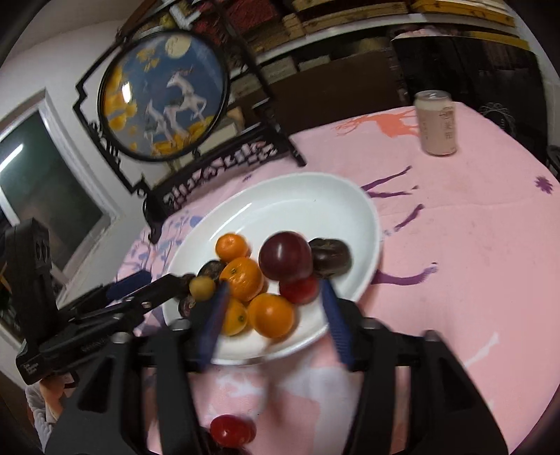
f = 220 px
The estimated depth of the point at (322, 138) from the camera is 45 centimeters.
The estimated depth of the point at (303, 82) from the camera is 88 centimeters.
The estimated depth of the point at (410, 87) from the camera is 67 centimeters.
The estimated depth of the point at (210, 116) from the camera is 39 centimeters.
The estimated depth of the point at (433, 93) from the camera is 20 centimeters.
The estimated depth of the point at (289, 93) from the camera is 95 centimeters.
